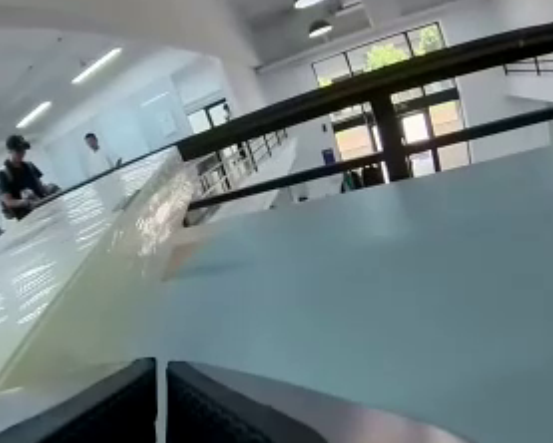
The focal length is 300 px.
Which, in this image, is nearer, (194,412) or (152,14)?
(194,412)

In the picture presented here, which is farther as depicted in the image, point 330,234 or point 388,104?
point 388,104

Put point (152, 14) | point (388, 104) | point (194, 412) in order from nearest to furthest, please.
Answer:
point (194, 412) → point (388, 104) → point (152, 14)

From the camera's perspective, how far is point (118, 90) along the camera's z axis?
16.452 ft

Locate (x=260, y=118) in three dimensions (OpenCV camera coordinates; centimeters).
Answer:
(-4.0, -32.6, 95.5)

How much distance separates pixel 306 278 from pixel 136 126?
5.636 meters

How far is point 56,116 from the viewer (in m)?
4.671

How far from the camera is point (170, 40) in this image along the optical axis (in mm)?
3279

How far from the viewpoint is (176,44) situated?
11.359 feet

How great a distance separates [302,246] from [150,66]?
5.934 m

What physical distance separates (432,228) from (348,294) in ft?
0.695

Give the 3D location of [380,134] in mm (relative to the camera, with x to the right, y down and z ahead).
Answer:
(327, -260, 957)

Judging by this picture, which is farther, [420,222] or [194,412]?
[420,222]

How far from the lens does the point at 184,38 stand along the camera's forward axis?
365.6cm

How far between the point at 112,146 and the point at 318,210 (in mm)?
5438

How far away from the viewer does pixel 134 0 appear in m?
2.539

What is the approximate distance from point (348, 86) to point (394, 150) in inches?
9.47

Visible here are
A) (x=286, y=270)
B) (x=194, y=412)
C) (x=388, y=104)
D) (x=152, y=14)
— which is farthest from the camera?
(x=152, y=14)

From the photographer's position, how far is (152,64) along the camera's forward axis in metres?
5.117

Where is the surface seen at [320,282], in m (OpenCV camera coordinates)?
(0.069, 0.093, 0.484)

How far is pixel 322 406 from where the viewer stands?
81 mm

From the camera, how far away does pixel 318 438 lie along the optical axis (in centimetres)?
6.6

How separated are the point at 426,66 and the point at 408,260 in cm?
63.8
